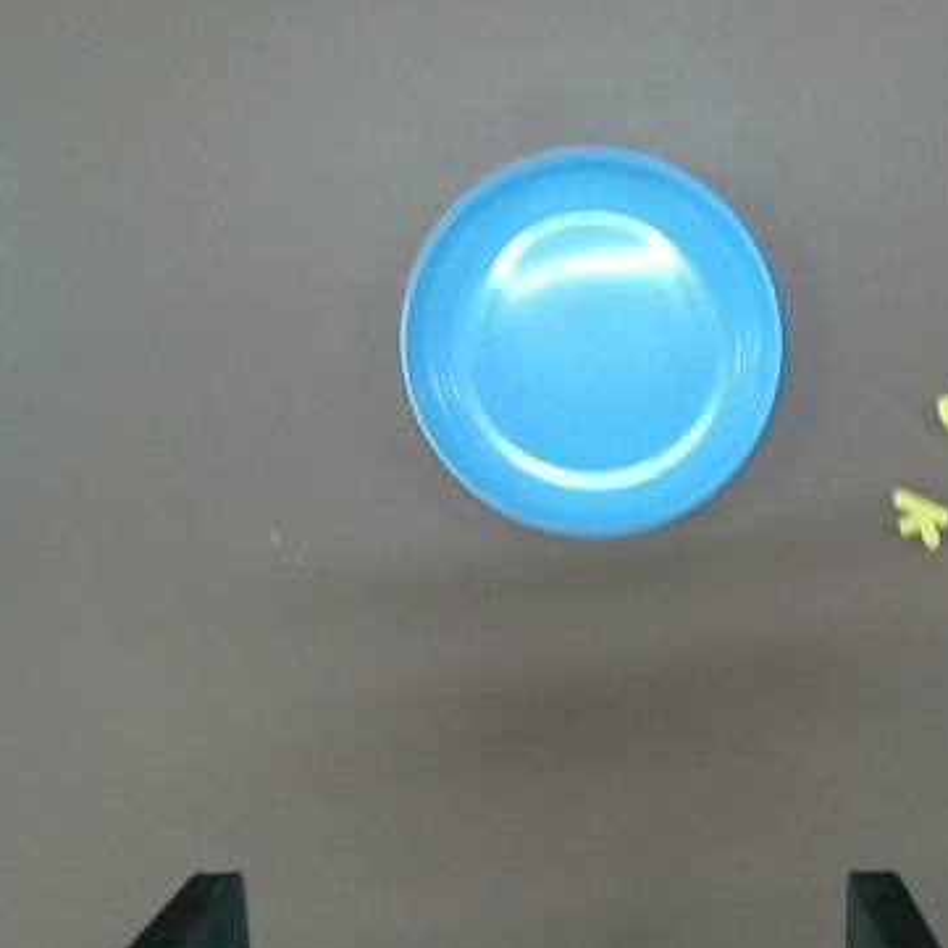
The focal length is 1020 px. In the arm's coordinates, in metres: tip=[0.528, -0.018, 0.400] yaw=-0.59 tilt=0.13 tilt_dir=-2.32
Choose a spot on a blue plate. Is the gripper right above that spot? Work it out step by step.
Blue plate: at (592, 321)
Where the gripper would land: (610, 465)
Error right in the image ≈ -0.008 m
Error up in the image ≈ 0.077 m
Image right, in the arm's axes = (cos(yaw), sin(yaw)) = (cos(-0.59), sin(-0.59)) = (0.831, -0.556)
Image up, in the arm's axes = (-sin(yaw), cos(yaw)) = (0.556, 0.831)
Move = error right * image right + error up * image up = -0.008 * (0.831, -0.556) + 0.077 * (0.556, 0.831) = (0.036, 0.068) m
Goal = tip + move = (0.528, -0.018) + (0.036, 0.068) = (0.564, 0.050) m
Length of the move = sqrt(0.036^2 + 0.068^2) = 0.077 m
Lined up (within 0.02 m)? 0.077 >= 0.02, so no
